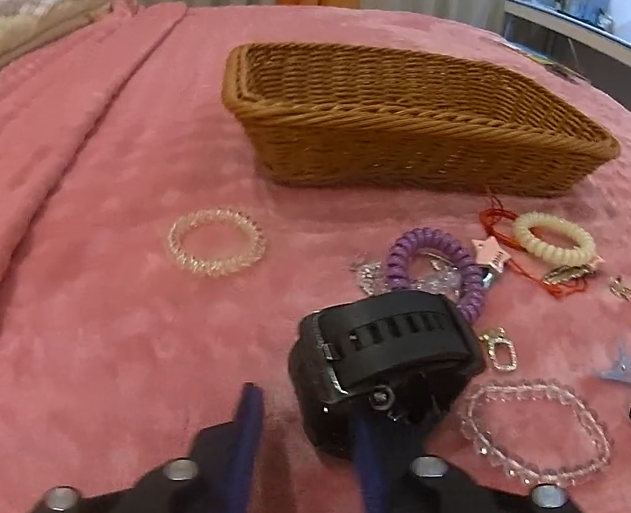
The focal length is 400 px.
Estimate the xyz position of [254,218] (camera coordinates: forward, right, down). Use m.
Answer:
(0.217, -0.033, -0.021)

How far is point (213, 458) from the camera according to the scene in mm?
80

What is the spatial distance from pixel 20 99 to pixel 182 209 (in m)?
0.356

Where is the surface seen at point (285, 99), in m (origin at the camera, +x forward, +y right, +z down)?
(0.340, -0.026, -0.142)

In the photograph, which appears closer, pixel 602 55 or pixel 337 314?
pixel 337 314

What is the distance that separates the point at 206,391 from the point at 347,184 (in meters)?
0.158

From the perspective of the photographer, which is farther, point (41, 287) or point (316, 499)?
point (41, 287)

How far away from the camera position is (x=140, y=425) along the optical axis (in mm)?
120

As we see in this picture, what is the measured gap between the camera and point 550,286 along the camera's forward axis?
0.193 meters

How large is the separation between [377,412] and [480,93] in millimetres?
369

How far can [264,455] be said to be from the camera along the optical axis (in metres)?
0.119

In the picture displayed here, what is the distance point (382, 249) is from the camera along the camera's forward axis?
0.204 metres

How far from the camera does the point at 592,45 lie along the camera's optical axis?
1257mm

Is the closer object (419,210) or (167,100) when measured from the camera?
(419,210)

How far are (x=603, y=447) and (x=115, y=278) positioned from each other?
0.764 feet

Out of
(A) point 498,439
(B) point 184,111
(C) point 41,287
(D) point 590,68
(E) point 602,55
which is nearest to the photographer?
(A) point 498,439

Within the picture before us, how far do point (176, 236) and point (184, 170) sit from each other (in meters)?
0.074

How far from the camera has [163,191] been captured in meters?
0.232

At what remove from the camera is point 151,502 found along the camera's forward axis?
6.1cm

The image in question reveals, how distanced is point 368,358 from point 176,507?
5.7 centimetres

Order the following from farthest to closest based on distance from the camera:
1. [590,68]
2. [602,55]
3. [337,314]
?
[590,68]
[602,55]
[337,314]

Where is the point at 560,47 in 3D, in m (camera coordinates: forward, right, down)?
(1.837, 1.467, -1.301)

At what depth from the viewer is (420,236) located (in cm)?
18.6
